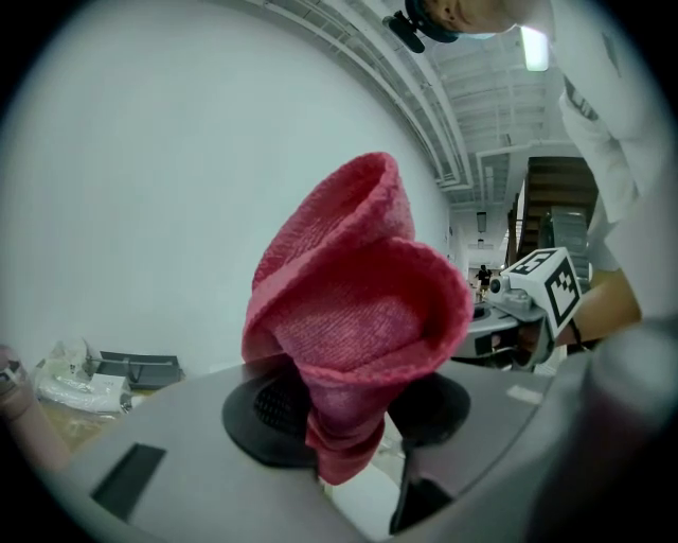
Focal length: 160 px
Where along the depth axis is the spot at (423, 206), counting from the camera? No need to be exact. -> 166 cm or so.
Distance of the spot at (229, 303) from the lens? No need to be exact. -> I'd estimate 49 cm.
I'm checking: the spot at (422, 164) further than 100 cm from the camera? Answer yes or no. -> yes
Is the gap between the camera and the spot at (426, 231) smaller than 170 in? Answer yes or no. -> yes
